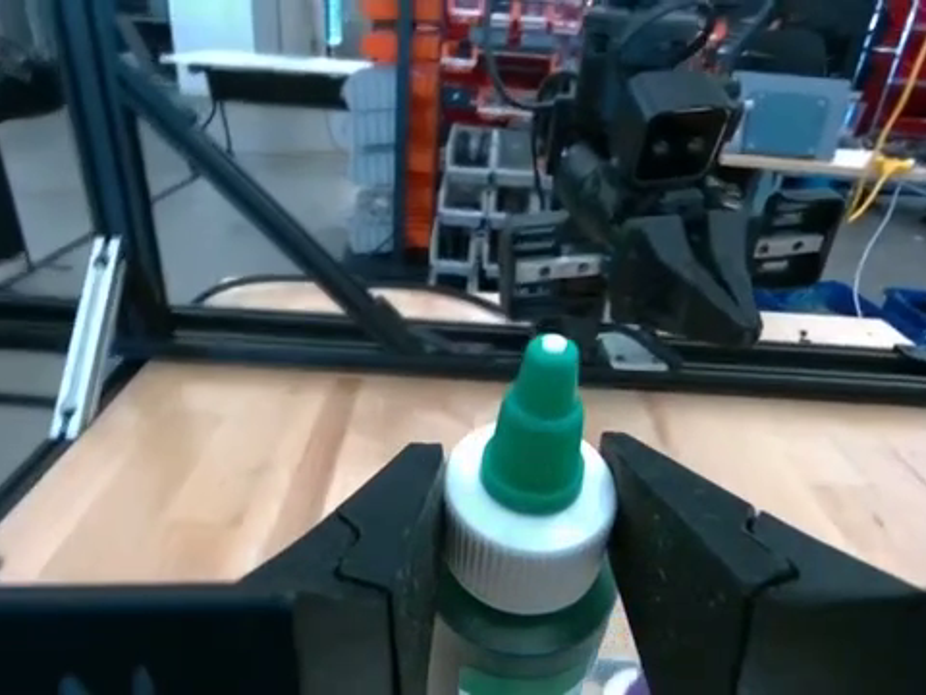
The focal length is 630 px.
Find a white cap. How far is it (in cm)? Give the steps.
Pixel: (525, 558)
Edge pixels: (446, 509), (606, 539)
Size in pixels = √((606 - 446)² + (539 - 509)²) = 163 px
Real size ≈ 2.3 cm
Distance from the camera = focal length · real size / size in pixels = 630 · 2.3 / 163 = 8.9 cm
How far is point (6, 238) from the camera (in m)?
2.583
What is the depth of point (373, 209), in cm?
260.1
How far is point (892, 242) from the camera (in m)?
3.589
